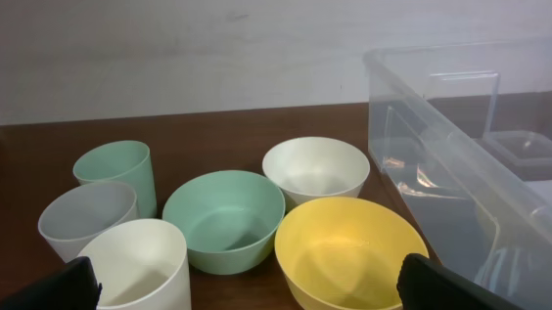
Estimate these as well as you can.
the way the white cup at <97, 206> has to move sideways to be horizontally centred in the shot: right.
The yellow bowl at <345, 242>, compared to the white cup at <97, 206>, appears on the right side in the image.
